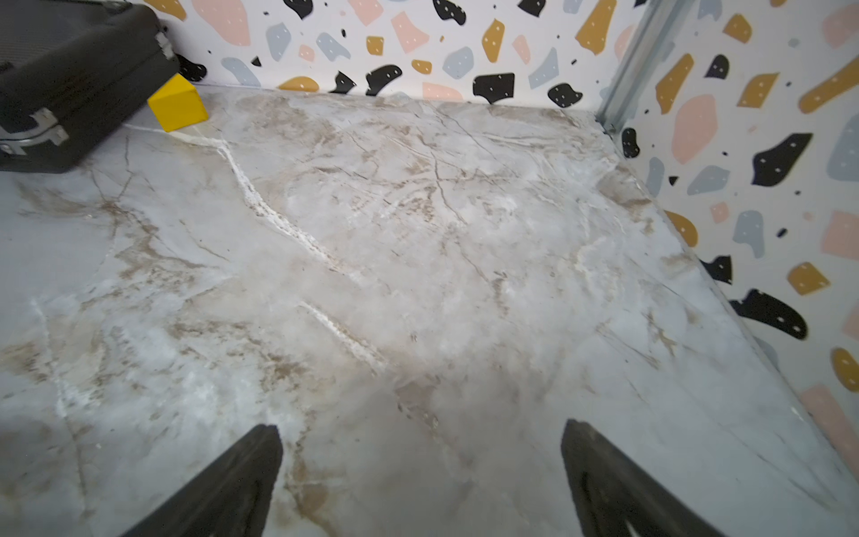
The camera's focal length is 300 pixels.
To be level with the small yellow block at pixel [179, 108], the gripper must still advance 0.258 metres.
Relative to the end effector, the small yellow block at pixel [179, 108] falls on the left.
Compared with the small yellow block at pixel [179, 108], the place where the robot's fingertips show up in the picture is lower.
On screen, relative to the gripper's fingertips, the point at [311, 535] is lower.
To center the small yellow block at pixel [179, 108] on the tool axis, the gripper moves 0.237 metres to the left and 0.086 metres up.
